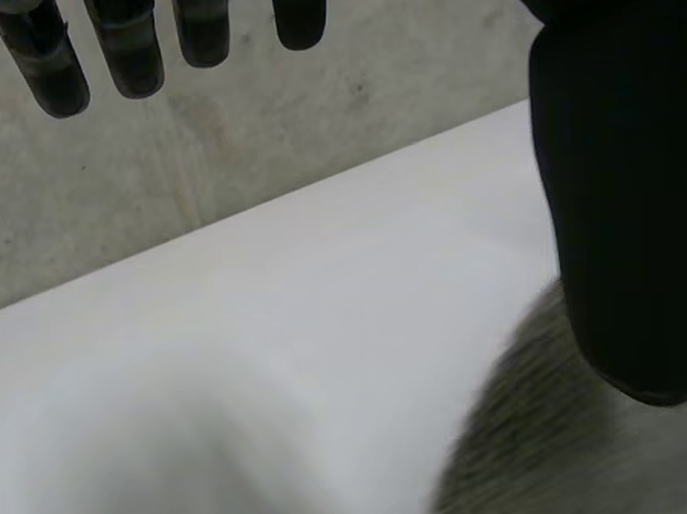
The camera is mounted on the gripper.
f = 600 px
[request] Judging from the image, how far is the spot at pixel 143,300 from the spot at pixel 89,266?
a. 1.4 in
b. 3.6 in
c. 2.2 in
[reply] b.
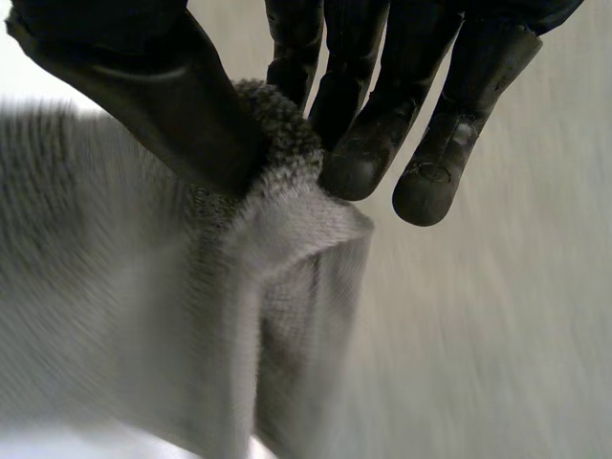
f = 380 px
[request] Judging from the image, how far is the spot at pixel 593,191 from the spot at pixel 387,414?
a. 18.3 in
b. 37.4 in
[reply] a.
